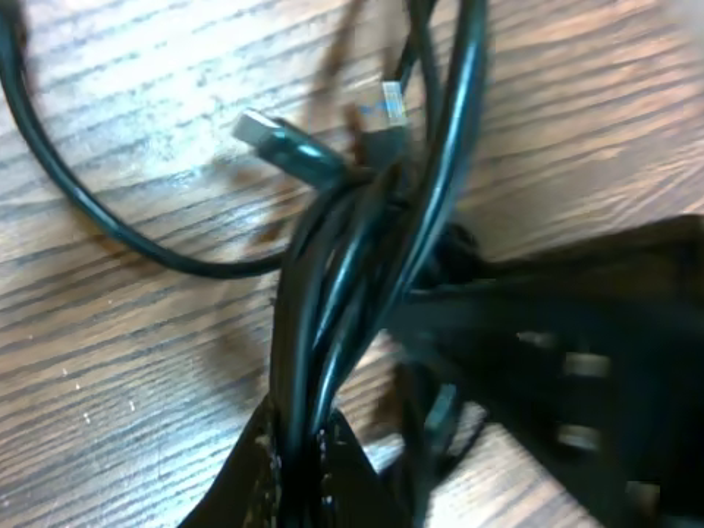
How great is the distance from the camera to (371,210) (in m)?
0.10

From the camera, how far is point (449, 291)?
5.13 inches

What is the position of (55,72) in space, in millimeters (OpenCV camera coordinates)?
(-81, -52, 122)

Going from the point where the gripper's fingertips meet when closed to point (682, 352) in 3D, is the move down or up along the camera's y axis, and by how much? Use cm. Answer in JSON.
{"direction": "up", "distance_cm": 1.8}

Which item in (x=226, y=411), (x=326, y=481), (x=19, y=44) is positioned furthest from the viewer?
(x=226, y=411)

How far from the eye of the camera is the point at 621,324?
0.10 metres

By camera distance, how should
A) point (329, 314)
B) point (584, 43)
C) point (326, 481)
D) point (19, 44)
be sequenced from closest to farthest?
point (326, 481) < point (329, 314) < point (19, 44) < point (584, 43)

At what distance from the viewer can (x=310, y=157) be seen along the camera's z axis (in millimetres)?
146

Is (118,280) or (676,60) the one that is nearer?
(118,280)

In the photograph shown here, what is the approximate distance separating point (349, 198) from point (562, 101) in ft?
0.37

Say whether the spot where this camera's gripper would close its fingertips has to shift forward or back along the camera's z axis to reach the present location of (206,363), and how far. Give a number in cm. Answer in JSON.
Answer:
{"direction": "forward", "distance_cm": 5.0}

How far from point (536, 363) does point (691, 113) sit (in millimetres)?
152

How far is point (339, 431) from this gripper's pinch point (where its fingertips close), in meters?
0.02

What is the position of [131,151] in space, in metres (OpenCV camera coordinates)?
(-0.063, -0.032, 0.131)

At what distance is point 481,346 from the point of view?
0.440 ft

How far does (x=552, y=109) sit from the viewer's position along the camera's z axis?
183 mm

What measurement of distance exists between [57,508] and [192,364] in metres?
0.06

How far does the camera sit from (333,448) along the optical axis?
75 millimetres

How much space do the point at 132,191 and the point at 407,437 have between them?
123 mm

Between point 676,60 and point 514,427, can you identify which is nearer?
point 514,427

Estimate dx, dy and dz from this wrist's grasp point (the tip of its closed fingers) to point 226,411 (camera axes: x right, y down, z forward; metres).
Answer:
(-0.030, 0.013, 0.054)

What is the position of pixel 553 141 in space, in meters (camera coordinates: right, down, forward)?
(0.075, -0.046, 0.185)

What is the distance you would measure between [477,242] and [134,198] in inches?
4.58

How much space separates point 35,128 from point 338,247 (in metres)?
0.09

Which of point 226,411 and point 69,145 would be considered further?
point 226,411

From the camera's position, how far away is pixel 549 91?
182 mm

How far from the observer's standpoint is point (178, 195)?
137mm
